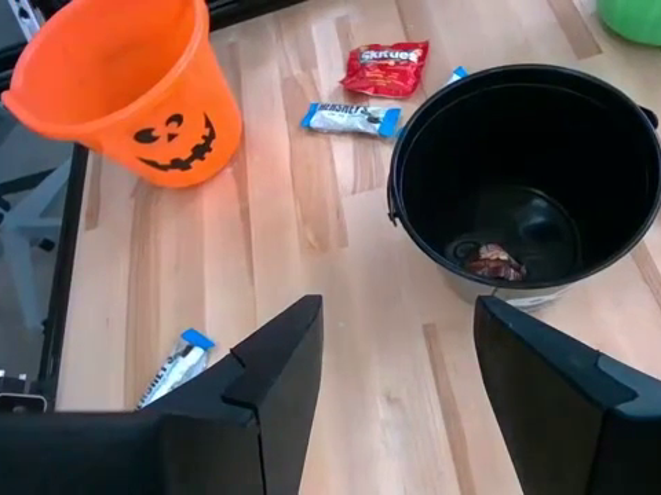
How far apart sideways are the gripper tips and the black bucket seen at (529, 179), and in what direction? Round it.
Answer: 12 cm to the right
What is the remaining forward travel for the fingers to reach the black bucket seen at (529, 179)? Round it.
Answer: roughly 26 cm
